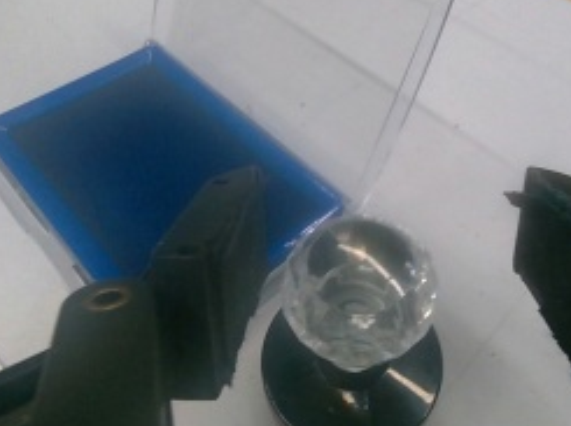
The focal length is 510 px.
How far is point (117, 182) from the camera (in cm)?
19.2
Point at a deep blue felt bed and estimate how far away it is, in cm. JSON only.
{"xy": [147, 159], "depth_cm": 20.0}
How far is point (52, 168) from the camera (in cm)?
19.5
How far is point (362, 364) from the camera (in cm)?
10.9
